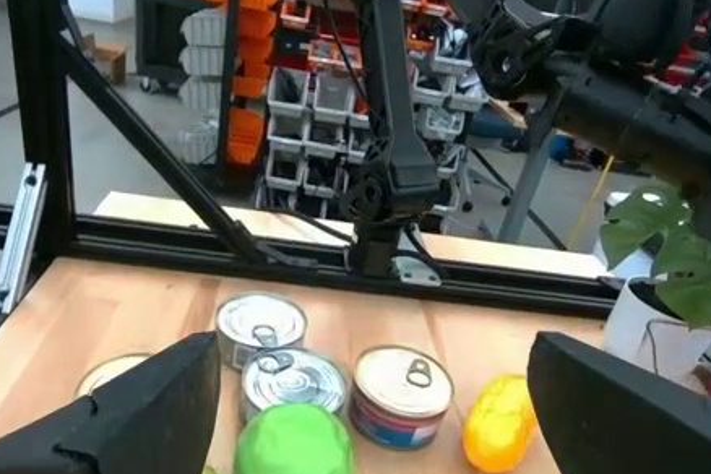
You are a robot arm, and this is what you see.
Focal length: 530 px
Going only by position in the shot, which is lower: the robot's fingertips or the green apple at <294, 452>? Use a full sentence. The green apple at <294, 452> is lower in the shot.
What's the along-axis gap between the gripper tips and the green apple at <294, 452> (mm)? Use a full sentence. The remaining forward travel before the fingers are even with the green apple at <294, 452> is 161 mm.
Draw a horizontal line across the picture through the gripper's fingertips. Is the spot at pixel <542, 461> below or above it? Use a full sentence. The spot at pixel <542, 461> appears below the gripper's fingertips in the picture.
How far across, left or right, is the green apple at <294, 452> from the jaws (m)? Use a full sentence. The lateral move that lines the hand up with the green apple at <294, 452> is 0.026 m left.
